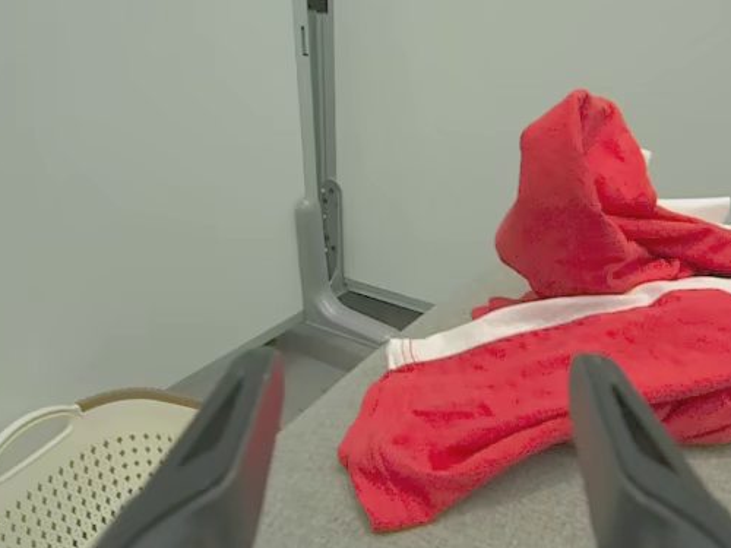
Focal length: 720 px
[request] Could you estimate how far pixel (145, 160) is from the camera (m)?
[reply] 0.778m
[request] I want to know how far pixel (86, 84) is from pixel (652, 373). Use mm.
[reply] 605mm
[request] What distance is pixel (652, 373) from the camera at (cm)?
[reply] 30.1cm
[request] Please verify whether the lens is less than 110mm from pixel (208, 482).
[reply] yes
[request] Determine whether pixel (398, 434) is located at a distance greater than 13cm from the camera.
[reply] yes
